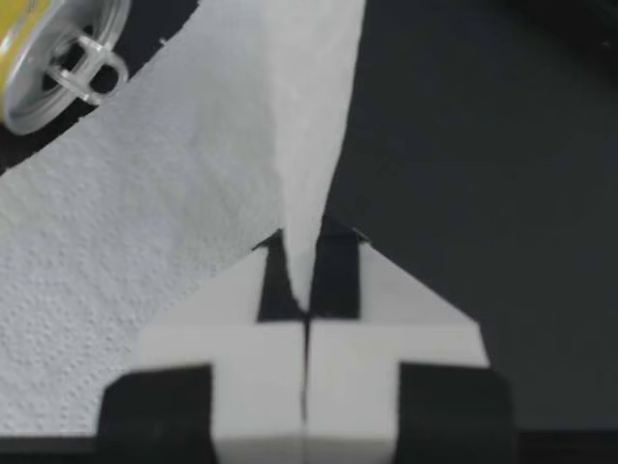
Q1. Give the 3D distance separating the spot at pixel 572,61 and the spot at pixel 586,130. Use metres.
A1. The estimated distance from the spot at pixel 586,130 to the spot at pixel 572,61 is 0.032 metres.

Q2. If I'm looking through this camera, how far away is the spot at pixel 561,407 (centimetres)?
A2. Seen from the camera, the spot at pixel 561,407 lies at a depth of 22.1 centimetres.

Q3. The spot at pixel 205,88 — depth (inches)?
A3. The camera sees the spot at pixel 205,88 at a depth of 8.3 inches.

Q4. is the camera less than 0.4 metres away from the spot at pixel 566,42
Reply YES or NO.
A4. YES

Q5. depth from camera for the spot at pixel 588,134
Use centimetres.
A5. The range from the camera to the spot at pixel 588,134 is 25.5 centimetres.

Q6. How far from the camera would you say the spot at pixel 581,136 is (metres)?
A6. In this image, the depth of the spot at pixel 581,136 is roughly 0.254 metres.

